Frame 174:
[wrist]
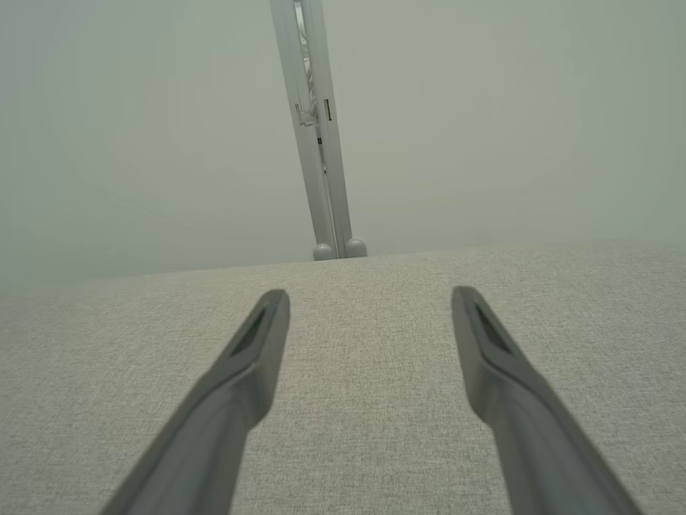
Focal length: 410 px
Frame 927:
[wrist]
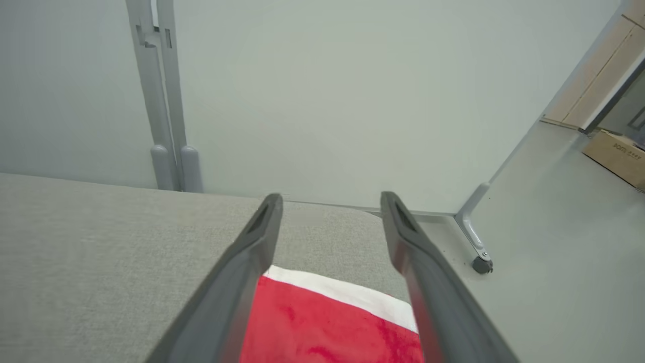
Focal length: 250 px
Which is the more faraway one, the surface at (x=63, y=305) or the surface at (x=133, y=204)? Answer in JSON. {"value": "surface at (x=133, y=204)"}
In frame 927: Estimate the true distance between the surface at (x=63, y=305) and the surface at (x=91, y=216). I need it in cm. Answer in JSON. {"value_cm": 10.3}
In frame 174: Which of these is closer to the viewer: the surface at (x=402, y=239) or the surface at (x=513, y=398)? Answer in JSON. {"value": "surface at (x=513, y=398)"}
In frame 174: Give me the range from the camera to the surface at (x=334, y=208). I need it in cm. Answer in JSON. {"value_cm": 67.5}
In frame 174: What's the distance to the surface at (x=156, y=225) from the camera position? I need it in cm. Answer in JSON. {"value_cm": 71.7}
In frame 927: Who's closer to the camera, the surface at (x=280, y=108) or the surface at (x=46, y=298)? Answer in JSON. {"value": "surface at (x=46, y=298)"}
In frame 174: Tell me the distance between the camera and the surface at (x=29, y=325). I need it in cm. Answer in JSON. {"value_cm": 40.4}
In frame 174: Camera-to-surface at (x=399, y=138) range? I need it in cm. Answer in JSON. {"value_cm": 63.2}
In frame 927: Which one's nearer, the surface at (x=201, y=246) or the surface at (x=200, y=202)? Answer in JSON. {"value": "surface at (x=201, y=246)"}
